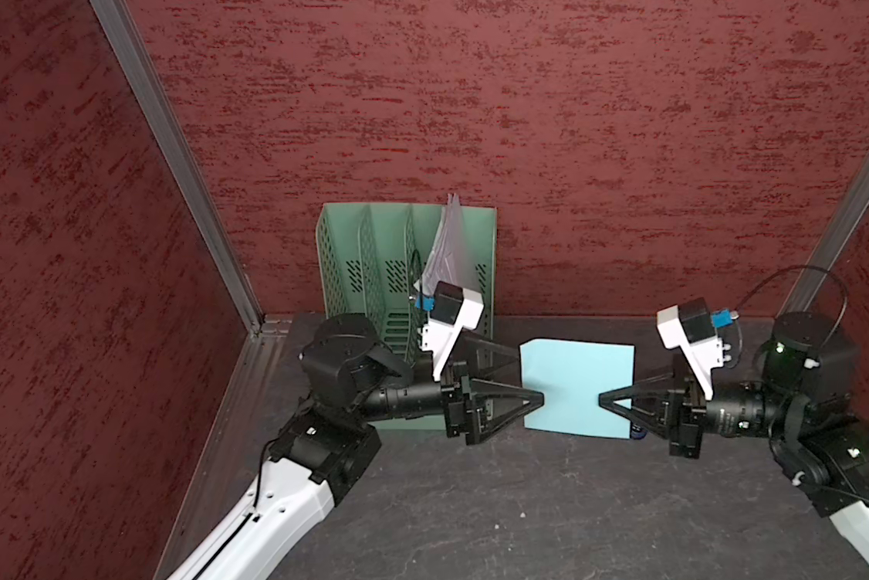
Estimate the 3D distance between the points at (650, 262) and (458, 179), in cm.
43.3
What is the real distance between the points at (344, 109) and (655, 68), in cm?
49.6
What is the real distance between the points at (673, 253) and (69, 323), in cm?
102.4
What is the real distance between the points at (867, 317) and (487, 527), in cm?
78.2
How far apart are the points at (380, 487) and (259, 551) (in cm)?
51.7
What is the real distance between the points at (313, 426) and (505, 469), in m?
0.512
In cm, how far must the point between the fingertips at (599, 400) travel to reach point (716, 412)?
11.7
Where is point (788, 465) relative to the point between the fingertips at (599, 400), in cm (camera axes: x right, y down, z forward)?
15.2, 5.3, -9.4
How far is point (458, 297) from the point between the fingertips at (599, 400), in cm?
18.9
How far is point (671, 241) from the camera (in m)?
1.112
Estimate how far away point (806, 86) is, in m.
0.880
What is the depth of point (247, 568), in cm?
45.0
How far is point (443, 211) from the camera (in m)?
0.987
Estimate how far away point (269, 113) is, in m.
0.919
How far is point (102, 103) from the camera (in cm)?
79.4
